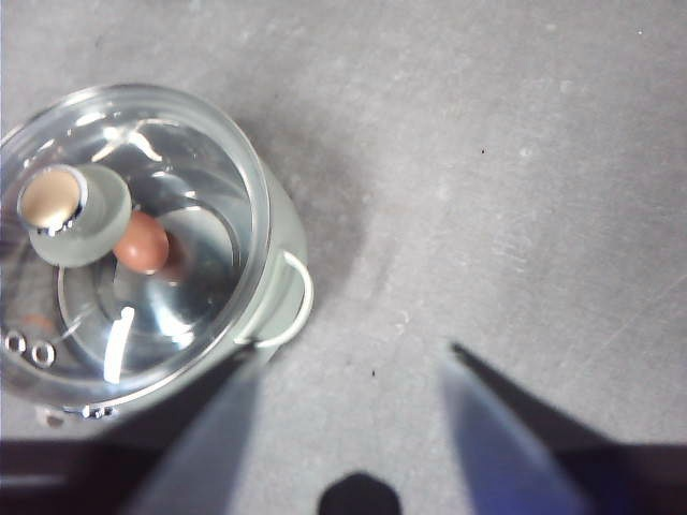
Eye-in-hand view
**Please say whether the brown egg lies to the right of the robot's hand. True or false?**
false

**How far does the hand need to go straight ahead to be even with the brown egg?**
Still 9.7 in.

